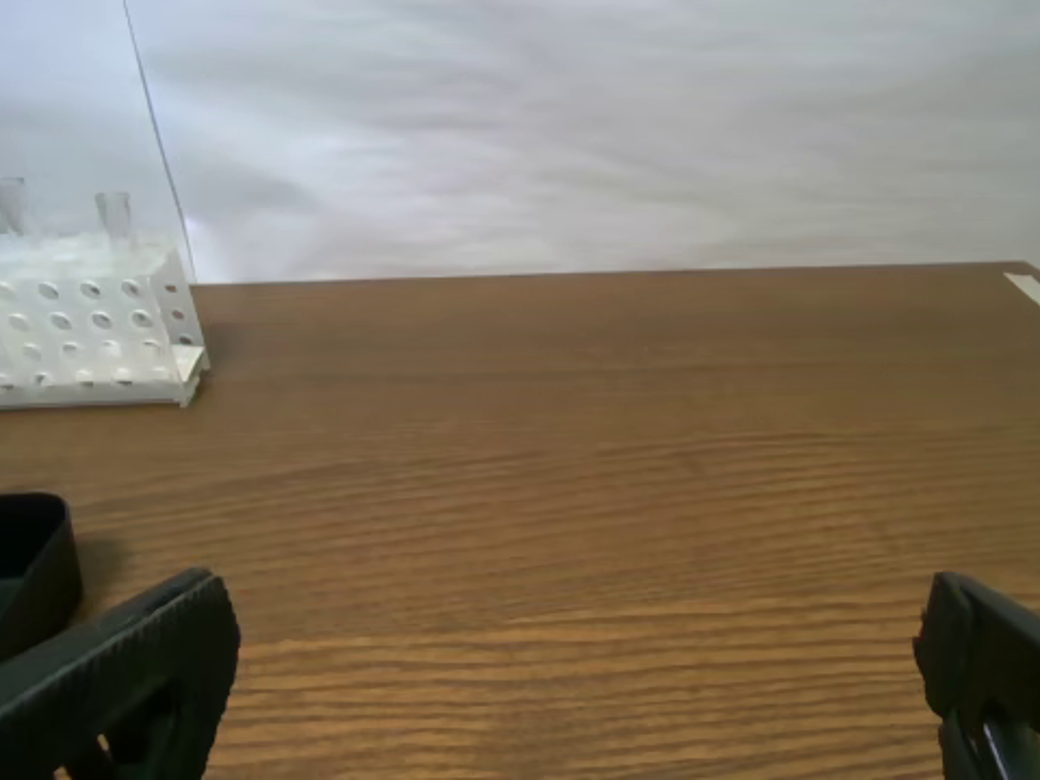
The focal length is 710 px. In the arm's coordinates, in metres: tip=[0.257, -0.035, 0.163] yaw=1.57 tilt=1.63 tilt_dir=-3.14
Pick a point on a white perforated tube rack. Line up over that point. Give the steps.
White perforated tube rack: pixel (37, 321)
Going straight down, the gripper lands: below the image
Error right in the image: about -0.333 m
Error up in the image: about 0.282 m
Image right, in the arm's axes = (cos(yaw), sin(yaw)) = (cos(1.57), sin(1.57)) = (0.001, 1.000)
Image up, in the arm's axes = (-sin(yaw), cos(yaw)) = (-1.000, 0.001)
Move = error right * image right + error up * image up = -0.333 * (0.001, 1.000) + 0.282 * (-1.000, 0.001) = (-0.282, -0.333) m
Goal = tip + move = (0.257, -0.035) + (-0.282, -0.333) = (-0.025, -0.368) m
Length of the move = sqrt((-0.282)^2 + (-0.333)^2) = 0.436 m
Lined up before the move (within 0.02 m)? 0.436 >= 0.02, so no
